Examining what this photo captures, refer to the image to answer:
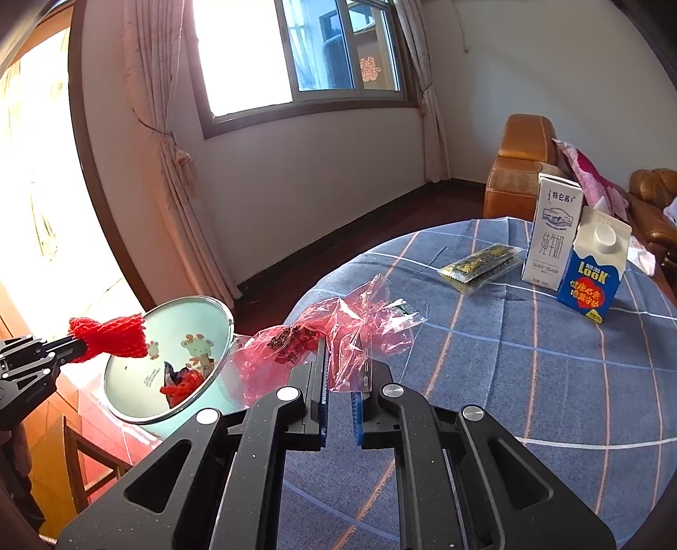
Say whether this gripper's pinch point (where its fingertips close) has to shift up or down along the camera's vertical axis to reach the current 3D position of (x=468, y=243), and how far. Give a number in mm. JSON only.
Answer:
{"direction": "up", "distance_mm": 83}

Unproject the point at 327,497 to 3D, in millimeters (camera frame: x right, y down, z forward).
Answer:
(-4, 134, 118)

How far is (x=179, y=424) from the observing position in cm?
19.9

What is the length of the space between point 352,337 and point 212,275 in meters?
1.031

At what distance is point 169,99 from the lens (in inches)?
25.60

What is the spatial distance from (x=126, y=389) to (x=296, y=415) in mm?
359

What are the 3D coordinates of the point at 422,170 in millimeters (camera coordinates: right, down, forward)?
(804, -981, 2158)

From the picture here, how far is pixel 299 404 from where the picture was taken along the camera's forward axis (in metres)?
0.075

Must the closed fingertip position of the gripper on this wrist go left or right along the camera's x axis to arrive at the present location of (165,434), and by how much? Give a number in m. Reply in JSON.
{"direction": "left", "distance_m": 0.185}

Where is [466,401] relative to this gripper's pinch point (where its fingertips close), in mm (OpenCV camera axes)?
(98, 57, 33)

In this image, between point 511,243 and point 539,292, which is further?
point 511,243

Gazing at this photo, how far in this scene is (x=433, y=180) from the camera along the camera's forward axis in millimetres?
2200

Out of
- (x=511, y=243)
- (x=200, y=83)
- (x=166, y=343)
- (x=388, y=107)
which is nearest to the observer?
(x=511, y=243)

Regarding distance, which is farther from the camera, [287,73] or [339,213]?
[339,213]

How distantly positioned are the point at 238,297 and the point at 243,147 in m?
0.701

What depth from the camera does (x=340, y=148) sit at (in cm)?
145.7

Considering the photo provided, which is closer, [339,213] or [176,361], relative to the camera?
[176,361]

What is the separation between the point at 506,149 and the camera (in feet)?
2.972

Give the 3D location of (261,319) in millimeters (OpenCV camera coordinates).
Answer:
(-352, 200, 1210)

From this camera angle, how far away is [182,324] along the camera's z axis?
1.193 feet

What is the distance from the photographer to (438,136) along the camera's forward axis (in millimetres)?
1959

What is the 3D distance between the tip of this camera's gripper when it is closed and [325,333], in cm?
1.4

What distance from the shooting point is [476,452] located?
48 mm

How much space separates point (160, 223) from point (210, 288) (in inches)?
14.04

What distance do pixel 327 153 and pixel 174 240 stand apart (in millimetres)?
975

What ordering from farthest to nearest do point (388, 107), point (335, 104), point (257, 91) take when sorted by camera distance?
1. point (388, 107)
2. point (335, 104)
3. point (257, 91)

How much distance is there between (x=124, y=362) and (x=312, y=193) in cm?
131.0
